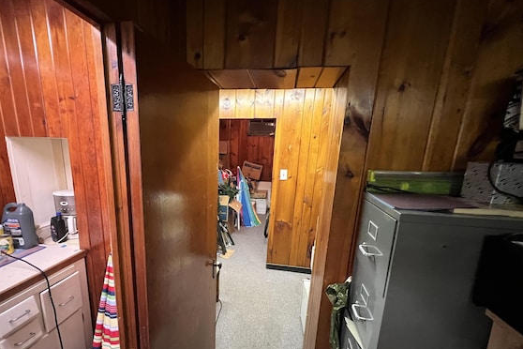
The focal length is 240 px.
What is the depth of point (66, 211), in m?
1.780
